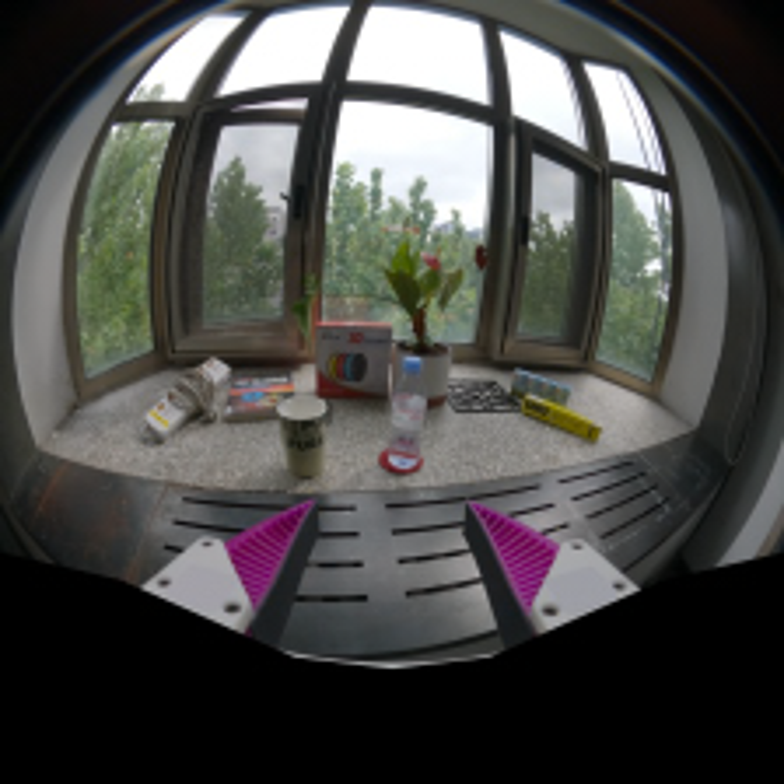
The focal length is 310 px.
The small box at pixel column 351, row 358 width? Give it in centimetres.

20.4 centimetres

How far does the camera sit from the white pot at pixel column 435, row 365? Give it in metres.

0.810 metres

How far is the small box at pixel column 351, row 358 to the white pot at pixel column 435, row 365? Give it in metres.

0.230 metres

